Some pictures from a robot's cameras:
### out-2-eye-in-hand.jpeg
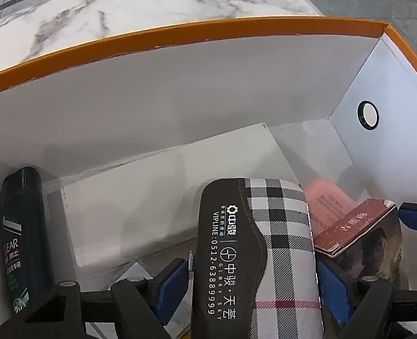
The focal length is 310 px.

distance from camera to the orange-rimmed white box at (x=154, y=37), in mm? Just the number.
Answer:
140
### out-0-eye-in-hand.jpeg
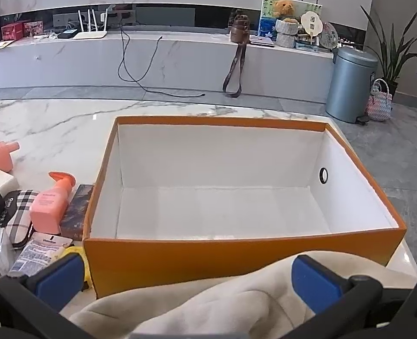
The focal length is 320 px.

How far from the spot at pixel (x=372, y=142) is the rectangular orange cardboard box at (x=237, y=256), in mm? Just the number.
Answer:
1575
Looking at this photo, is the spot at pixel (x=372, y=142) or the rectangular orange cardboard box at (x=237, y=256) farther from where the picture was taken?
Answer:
spot at pixel (x=372, y=142)
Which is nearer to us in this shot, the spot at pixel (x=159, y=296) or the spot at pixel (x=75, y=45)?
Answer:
spot at pixel (x=159, y=296)
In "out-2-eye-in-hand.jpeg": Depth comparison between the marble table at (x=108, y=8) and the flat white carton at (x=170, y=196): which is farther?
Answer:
marble table
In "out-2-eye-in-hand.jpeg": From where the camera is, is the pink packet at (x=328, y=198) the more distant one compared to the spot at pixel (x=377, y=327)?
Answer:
Yes.
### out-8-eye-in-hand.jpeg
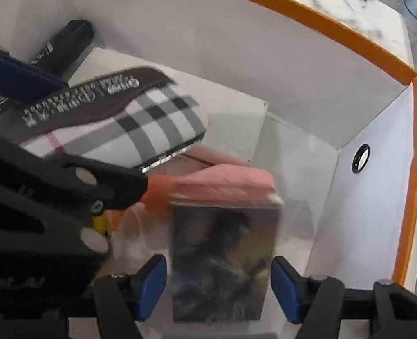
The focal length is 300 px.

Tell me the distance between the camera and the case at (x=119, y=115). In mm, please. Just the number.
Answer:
127
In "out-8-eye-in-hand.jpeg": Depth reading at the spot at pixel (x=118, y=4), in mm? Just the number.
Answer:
206
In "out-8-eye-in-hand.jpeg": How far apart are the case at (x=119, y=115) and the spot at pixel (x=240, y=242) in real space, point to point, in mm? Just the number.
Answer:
76
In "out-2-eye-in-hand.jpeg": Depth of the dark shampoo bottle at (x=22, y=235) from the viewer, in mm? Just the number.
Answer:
165
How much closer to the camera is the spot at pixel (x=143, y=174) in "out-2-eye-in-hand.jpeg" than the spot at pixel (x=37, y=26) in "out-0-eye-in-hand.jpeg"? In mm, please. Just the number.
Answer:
1645
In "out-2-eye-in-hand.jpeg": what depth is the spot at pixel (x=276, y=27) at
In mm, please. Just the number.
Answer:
154
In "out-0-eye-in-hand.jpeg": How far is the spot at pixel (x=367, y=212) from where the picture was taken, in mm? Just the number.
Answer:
331
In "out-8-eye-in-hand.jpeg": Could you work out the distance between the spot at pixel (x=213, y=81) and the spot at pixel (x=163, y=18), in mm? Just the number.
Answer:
68
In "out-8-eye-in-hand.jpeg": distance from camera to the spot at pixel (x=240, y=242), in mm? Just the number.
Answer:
130
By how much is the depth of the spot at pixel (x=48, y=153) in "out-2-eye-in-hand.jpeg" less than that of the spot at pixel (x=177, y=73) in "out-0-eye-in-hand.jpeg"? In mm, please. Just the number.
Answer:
1626
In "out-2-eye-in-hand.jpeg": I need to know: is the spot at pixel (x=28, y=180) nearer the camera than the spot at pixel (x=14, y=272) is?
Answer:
No.
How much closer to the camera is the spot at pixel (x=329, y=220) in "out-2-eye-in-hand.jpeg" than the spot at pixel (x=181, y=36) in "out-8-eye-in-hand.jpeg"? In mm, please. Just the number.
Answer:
45
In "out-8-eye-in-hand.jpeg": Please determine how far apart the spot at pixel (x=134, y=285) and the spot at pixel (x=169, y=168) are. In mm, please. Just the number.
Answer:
126
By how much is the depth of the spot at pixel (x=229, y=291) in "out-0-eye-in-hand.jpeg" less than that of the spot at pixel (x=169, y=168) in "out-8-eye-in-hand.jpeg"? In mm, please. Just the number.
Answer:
38
